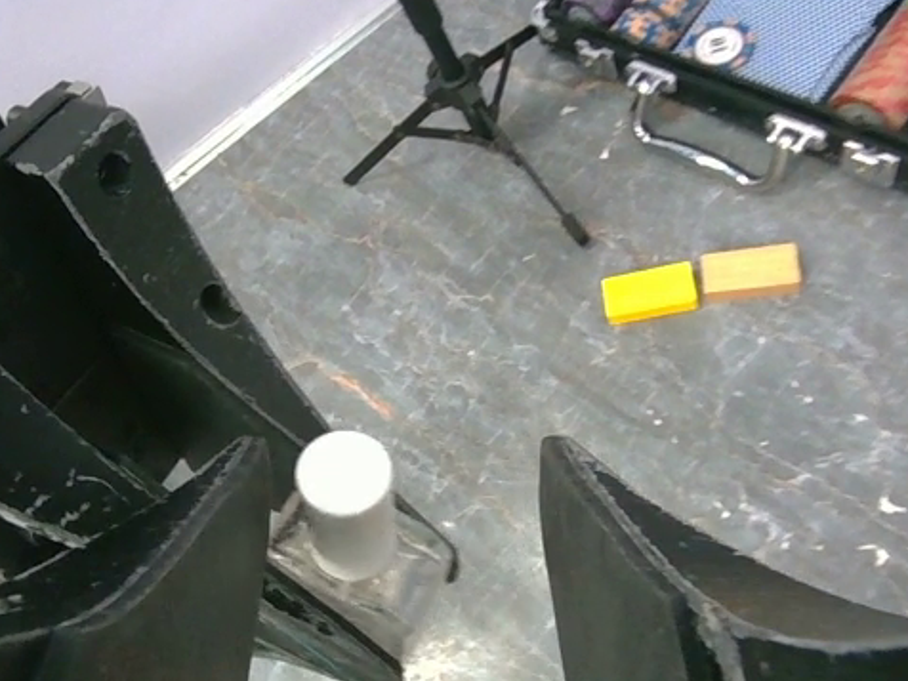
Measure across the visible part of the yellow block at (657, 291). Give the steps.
Physical size: about 5.2 cm
Endpoints: (603, 302), (695, 284)
Apparent size = sqrt((695 - 603)^2 + (302 - 284)^2) = 94 px
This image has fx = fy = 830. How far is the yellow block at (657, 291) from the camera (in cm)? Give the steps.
Distance = focal length * physical size / apparent size = 830 * 5.2 / 94 = 45.9 cm
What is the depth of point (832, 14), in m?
0.481
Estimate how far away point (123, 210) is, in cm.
14.8
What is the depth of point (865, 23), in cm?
47.0
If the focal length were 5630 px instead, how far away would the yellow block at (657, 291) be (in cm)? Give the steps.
Distance = focal length * physical size / apparent size = 5630 * 5.2 / 94 = 311.4 cm
